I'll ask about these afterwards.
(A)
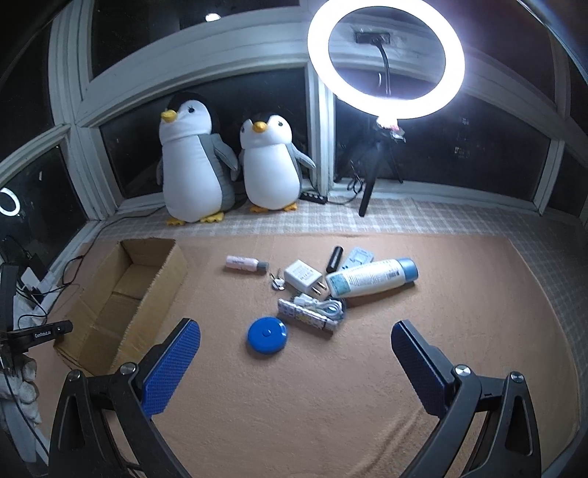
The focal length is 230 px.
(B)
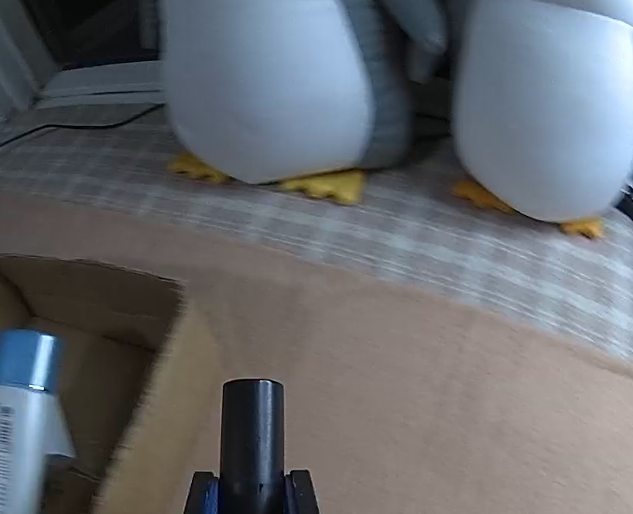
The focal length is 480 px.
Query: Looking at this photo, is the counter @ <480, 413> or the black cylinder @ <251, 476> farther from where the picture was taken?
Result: the counter
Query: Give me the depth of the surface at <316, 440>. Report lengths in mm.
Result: roughly 219 millimeters
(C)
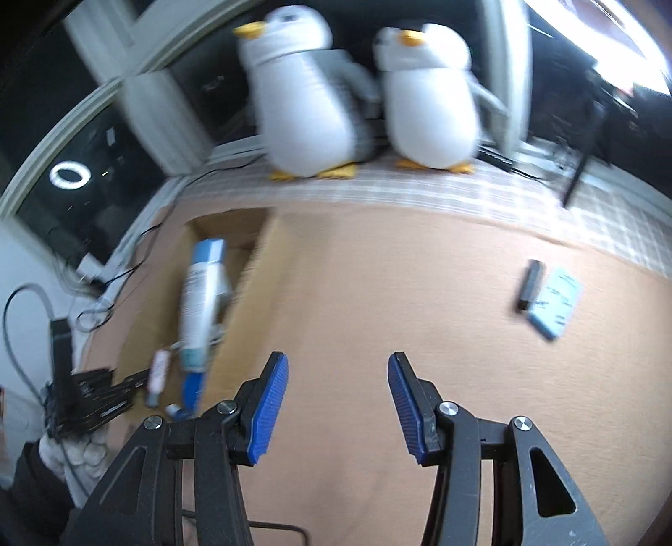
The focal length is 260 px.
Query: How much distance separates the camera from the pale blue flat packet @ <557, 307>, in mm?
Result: roughly 180 millimeters
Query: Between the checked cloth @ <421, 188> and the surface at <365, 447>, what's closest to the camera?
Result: the surface at <365, 447>
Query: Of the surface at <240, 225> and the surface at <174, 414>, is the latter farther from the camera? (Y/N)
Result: N
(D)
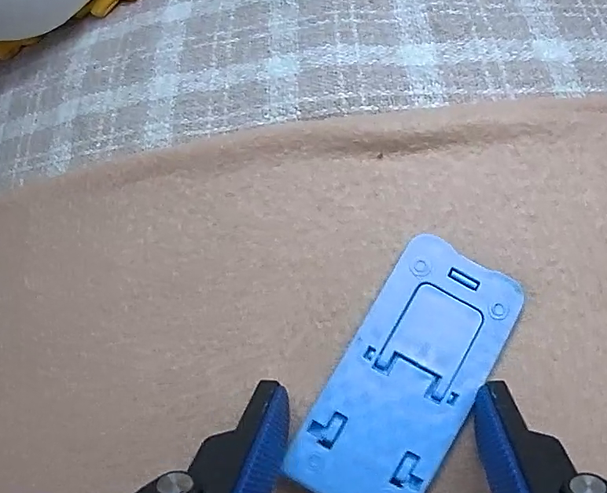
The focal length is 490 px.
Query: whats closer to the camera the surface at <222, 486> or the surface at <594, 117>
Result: the surface at <222, 486>
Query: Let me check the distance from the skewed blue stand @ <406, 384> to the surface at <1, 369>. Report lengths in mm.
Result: roughly 152 millimeters
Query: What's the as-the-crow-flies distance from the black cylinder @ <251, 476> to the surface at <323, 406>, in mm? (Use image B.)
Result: roughly 127 millimeters
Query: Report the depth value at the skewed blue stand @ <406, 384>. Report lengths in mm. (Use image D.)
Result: roughly 121 millimeters
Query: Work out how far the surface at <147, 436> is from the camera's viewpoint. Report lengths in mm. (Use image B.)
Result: roughly 169 millimeters
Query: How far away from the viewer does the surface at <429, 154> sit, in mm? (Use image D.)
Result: roughly 143 millimeters
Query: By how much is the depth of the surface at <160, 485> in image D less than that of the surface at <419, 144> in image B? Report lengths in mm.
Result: 286 millimeters
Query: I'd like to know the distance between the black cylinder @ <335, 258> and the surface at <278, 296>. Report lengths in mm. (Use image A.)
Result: roughly 108 millimeters
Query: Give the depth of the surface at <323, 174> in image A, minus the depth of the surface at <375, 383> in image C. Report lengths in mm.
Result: 293 millimeters
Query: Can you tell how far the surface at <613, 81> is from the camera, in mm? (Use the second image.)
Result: roughly 210 millimeters
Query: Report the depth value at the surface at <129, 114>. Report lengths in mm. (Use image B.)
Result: roughly 454 millimeters
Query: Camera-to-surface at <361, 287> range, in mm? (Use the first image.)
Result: roughly 297 millimeters
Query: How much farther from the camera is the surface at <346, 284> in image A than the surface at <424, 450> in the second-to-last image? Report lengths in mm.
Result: 238 millimeters
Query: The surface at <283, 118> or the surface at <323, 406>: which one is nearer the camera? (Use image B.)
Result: the surface at <323, 406>
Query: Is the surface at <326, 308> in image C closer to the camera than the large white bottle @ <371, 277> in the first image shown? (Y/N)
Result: Y
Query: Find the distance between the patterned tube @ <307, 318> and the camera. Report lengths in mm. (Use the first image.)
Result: roughly 280 millimeters
